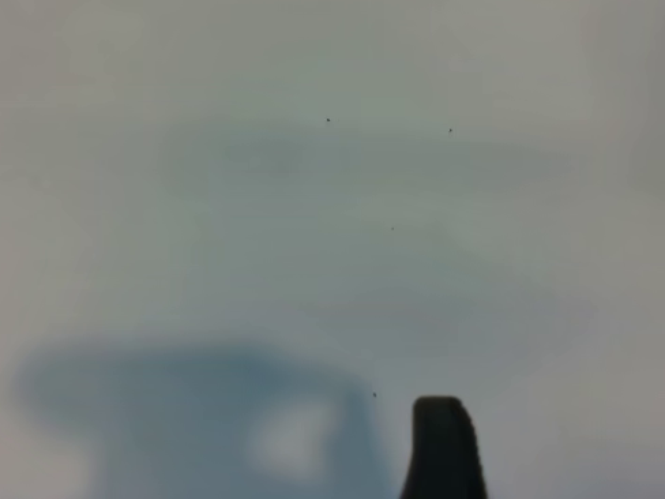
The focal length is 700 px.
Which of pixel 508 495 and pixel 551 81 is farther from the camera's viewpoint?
pixel 551 81

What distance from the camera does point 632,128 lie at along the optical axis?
0.968 ft

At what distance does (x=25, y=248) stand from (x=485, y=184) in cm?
18.3

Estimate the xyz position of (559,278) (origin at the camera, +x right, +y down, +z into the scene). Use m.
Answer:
(0.085, 0.011, 0.267)

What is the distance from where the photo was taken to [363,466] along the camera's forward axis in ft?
0.783

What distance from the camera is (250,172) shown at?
0.287 m

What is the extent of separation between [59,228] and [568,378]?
0.652 ft

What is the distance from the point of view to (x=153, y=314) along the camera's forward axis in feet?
0.858

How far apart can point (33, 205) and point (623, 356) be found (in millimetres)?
231

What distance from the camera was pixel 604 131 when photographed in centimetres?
29.4

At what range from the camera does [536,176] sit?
0.937ft

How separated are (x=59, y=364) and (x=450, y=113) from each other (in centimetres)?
18.3

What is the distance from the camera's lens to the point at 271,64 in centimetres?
31.0

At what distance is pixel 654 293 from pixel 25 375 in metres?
0.230

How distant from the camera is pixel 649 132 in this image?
294mm

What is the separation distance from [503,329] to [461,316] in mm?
15

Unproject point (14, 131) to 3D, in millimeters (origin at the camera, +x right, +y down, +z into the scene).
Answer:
(-134, -50, 296)

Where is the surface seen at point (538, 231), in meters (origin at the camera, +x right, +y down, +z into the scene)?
(0.080, -0.007, 0.275)

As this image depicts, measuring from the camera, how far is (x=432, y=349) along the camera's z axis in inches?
10.05

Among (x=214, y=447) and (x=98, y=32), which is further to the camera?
(x=98, y=32)

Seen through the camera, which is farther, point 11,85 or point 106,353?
point 11,85
